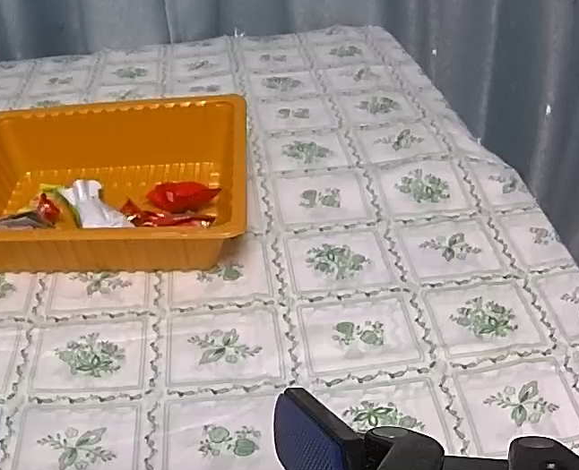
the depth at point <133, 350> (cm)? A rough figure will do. 48 cm.
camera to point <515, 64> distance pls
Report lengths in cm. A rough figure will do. 112 cm.
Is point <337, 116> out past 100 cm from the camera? No.
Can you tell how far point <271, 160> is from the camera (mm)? 691 mm.
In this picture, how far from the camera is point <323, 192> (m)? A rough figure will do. 0.64 m.
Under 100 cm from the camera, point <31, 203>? Yes.
